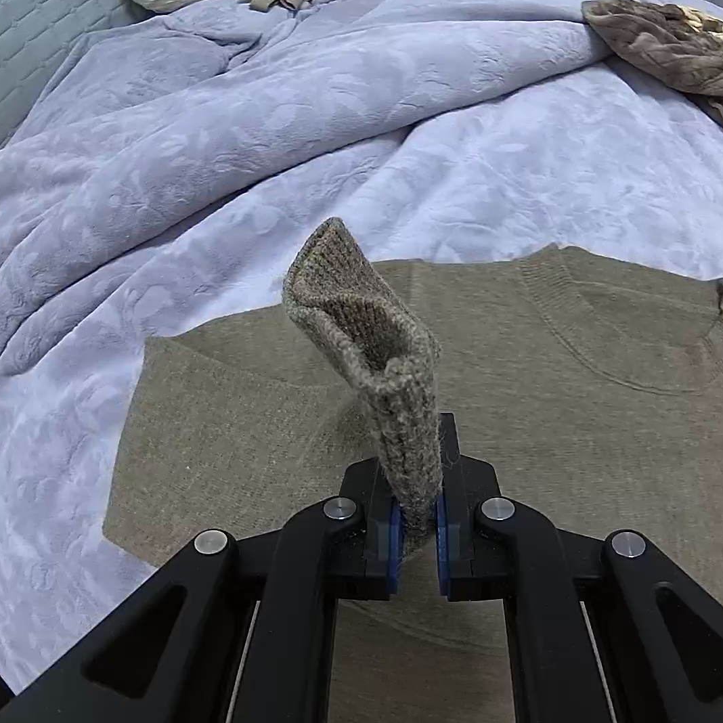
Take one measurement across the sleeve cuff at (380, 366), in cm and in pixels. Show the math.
Actual span: about 6.5 cm
Edges: (312, 233), (441, 483)
Span in the image = sqrt((441 - 312)^2 + (483 - 233)^2) = 281 px
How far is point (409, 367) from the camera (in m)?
0.071
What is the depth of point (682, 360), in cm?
23.6
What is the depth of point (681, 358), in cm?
23.6
